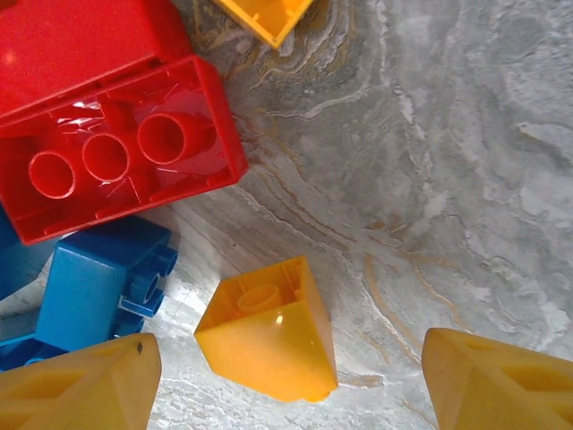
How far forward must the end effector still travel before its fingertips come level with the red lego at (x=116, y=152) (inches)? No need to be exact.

Something like 1 in.

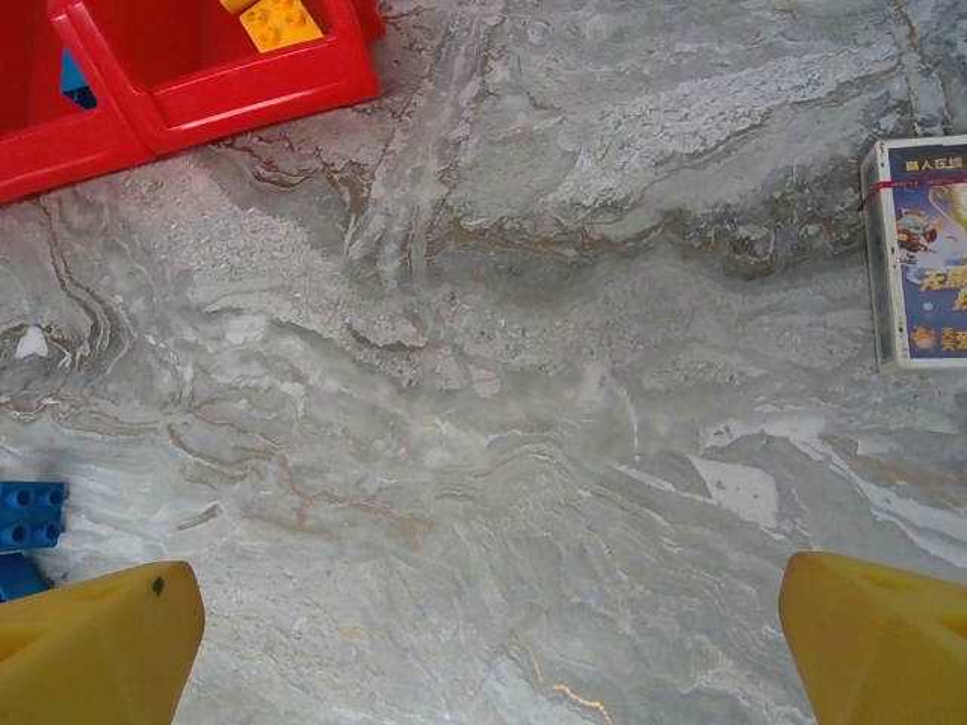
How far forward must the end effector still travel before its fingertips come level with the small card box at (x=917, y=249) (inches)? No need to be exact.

Something like 5 in.

